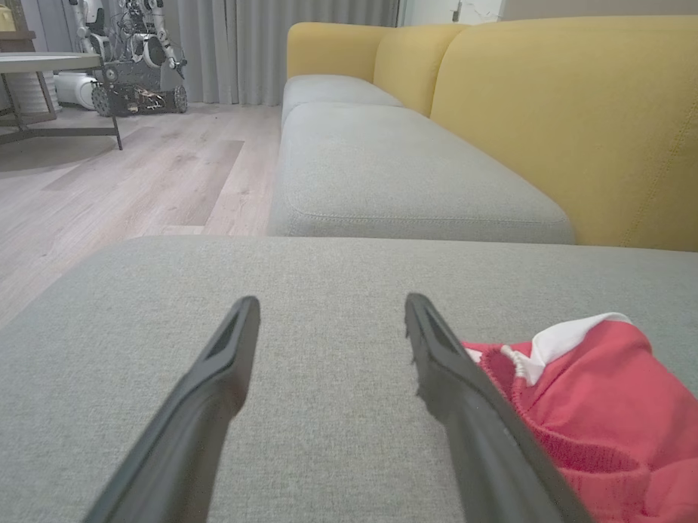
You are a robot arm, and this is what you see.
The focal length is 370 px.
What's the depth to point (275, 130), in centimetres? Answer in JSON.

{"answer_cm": 259.4}

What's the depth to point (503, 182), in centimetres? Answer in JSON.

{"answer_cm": 76.3}

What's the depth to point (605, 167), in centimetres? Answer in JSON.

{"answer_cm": 68.8}

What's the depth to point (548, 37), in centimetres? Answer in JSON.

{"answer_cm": 89.2}

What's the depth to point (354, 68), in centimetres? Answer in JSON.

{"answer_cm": 262.2}

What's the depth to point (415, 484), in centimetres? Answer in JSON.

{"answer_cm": 20.2}

